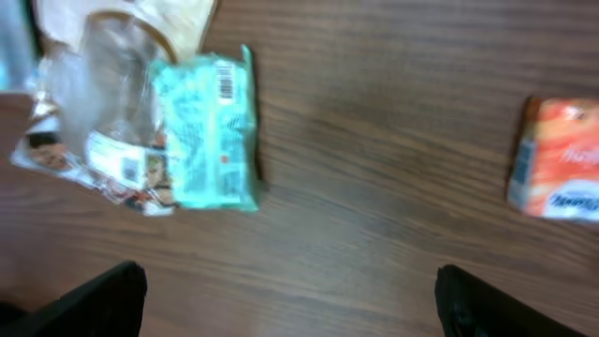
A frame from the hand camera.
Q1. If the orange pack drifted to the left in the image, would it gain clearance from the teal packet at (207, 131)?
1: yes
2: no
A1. 2

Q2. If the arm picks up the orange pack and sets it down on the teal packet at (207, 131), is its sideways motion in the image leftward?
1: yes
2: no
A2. 1

